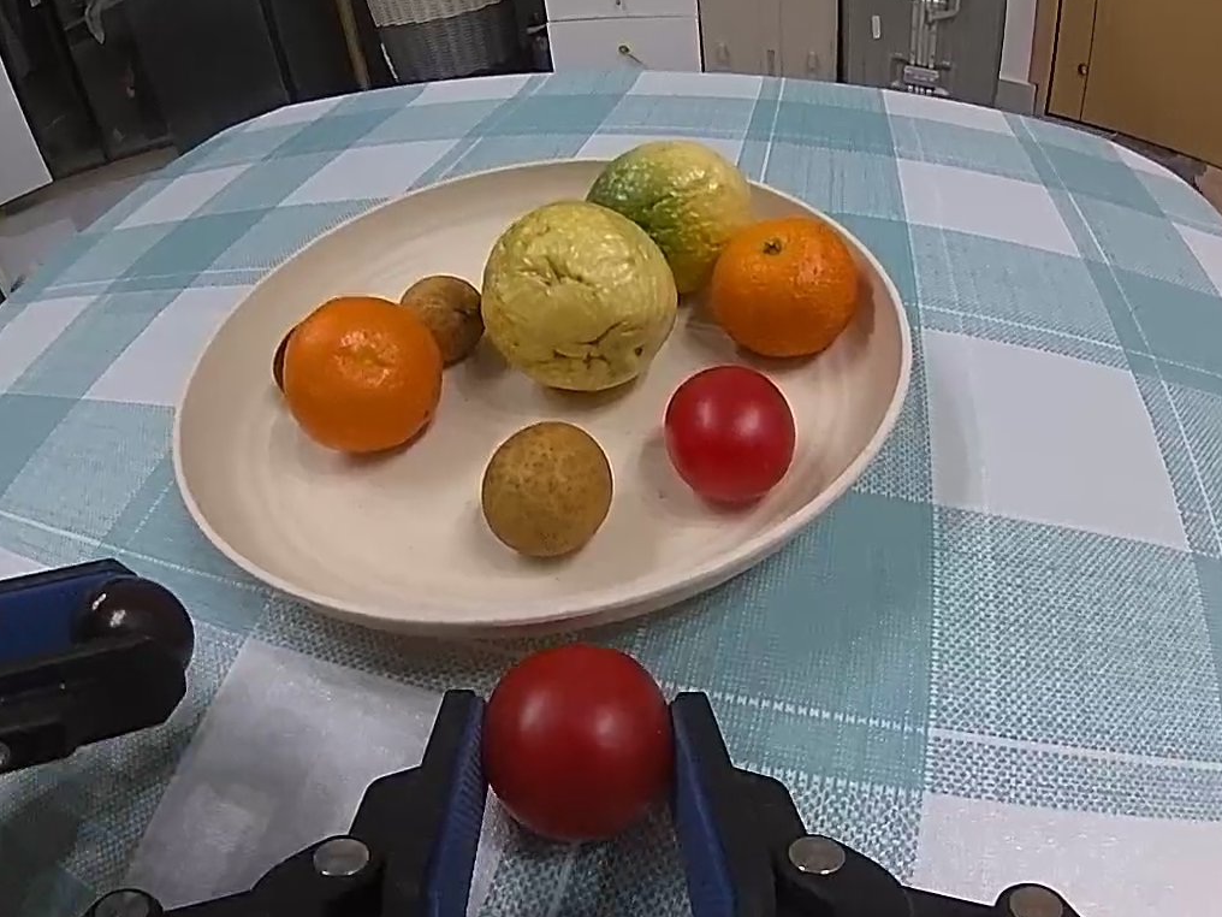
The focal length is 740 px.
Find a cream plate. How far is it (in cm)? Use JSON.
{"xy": [374, 538], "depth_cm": 17.3}
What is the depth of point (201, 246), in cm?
32.4
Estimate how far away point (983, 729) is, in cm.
12.7
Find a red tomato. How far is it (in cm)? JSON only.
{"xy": [575, 723], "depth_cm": 10.8}
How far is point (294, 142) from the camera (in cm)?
41.2
